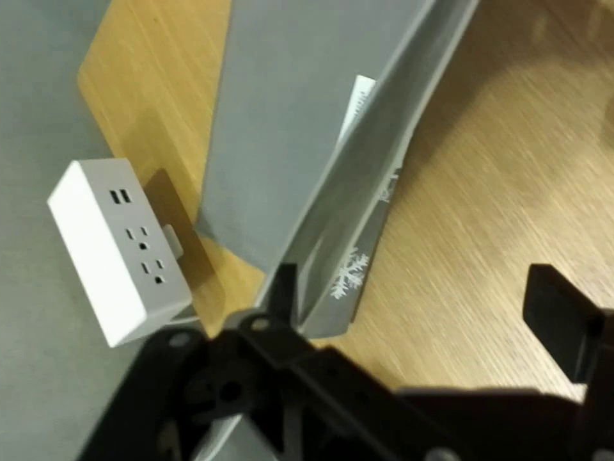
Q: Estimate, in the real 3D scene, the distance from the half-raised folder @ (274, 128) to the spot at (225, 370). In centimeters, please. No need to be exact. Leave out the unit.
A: 25
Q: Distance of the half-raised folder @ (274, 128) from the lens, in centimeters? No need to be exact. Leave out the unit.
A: 34
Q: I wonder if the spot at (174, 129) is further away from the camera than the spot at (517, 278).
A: Yes
